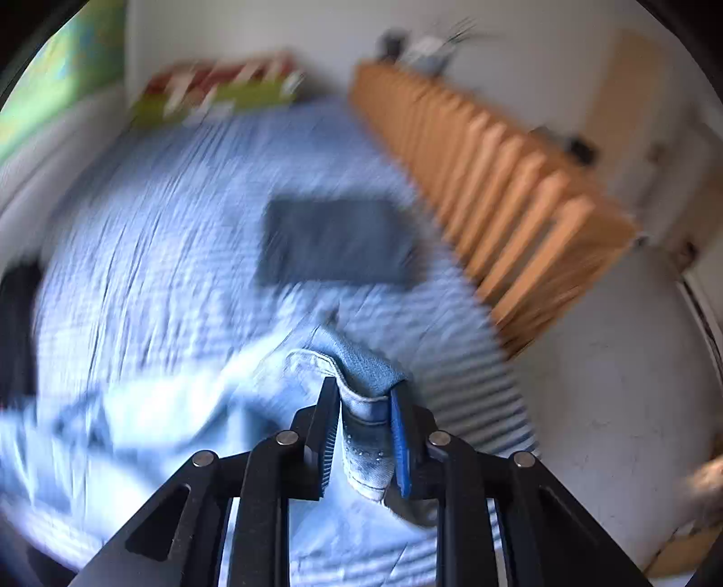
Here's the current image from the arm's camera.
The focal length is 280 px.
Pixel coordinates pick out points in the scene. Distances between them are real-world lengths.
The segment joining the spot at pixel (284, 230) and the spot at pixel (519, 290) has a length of 39.6 cm.
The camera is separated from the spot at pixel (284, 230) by 43.8 cm.
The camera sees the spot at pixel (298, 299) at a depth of 41.6 cm.
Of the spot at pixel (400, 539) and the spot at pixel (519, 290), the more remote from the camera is the spot at pixel (519, 290).
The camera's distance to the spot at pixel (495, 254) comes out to 45.5 cm.
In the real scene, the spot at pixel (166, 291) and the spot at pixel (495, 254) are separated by 57.2 cm, point to point.
